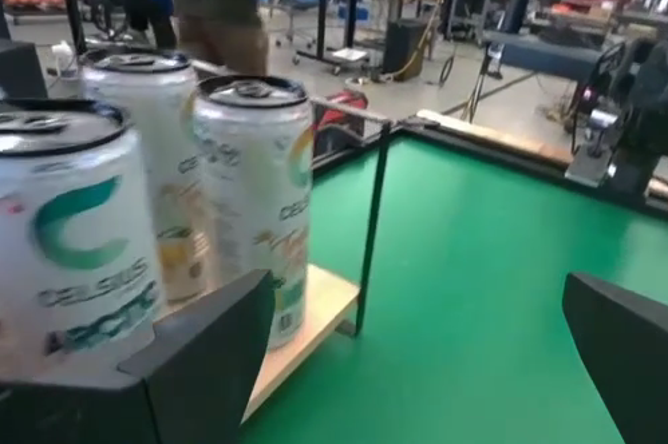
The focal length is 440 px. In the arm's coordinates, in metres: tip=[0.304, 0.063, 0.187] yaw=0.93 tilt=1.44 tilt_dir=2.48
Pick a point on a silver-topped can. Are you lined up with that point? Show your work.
Silver-topped can: at (46, 158)
Where the gripper would land if lowered vertically: below the picture
Error right in the picture ≈ -0.115 m
Error up in the picture ≈ 0.037 m
Picture right, in the arm's axes = (cos(yaw), sin(yaw)) = (cos(0.93), sin(0.93)) = (0.598, 0.802)
Picture up, in the arm's axes = (-sin(yaw), cos(yaw)) = (-0.802, 0.598)
Move = error right × picture right + error up × picture up = -0.115 × (0.598, 0.802) + 0.037 × (-0.802, 0.598) = (-0.098, -0.070) m
New position = tip + move = (0.304, 0.063) + (-0.098, -0.070) = (0.206, -0.007) m
Distance to move = √((-0.098)² + (-0.070)²) = 0.120 m
Lined up (within 0.02 m)? 0.120 ≥ 0.02, so no
